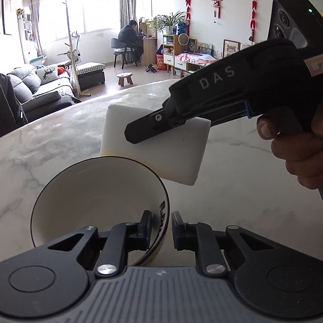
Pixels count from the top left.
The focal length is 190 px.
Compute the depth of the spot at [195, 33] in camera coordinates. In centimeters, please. About 261.1 centimeters
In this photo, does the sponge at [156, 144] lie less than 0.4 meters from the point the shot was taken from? Yes
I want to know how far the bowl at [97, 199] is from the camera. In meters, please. About 0.152 meters
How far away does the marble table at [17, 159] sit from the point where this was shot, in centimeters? About 28.5 centimeters
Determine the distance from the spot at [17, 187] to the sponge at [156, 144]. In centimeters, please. About 24.6 centimeters
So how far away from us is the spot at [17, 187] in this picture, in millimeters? About 230 millimeters
